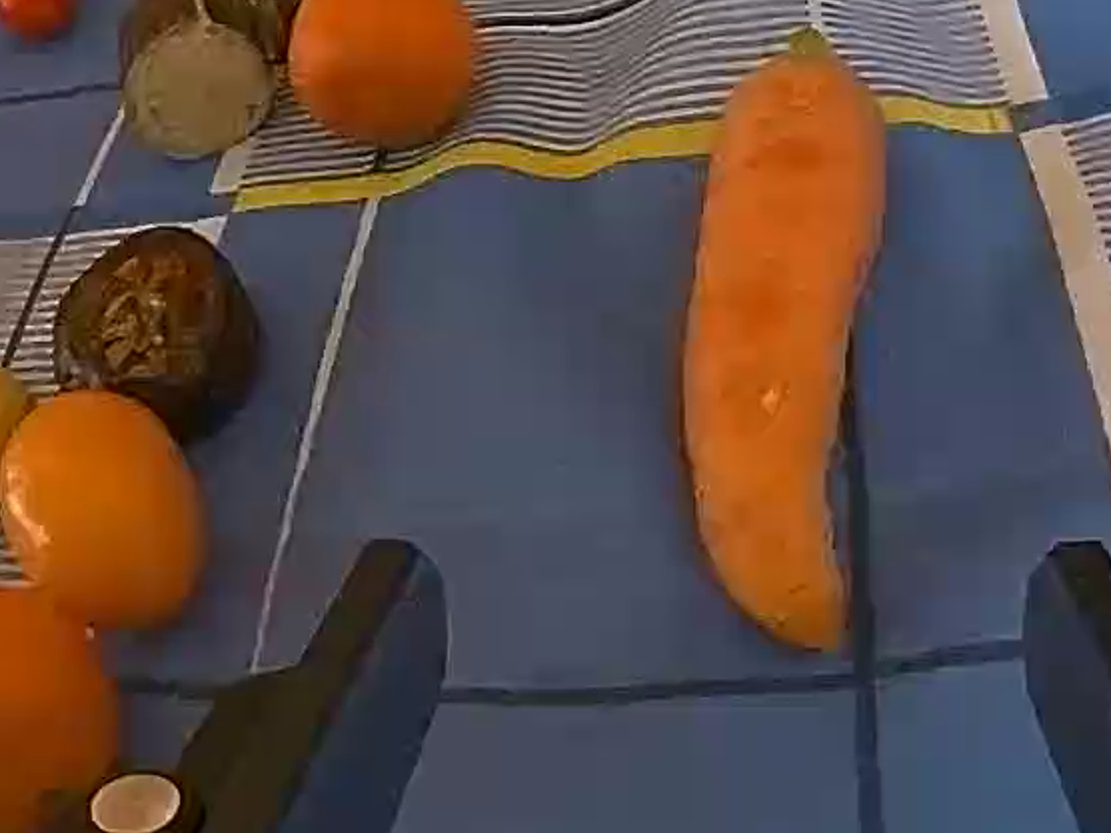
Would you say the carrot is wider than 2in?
no
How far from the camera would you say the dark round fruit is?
It's roughly 7.7in from the lens.
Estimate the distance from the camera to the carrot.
7.1in.
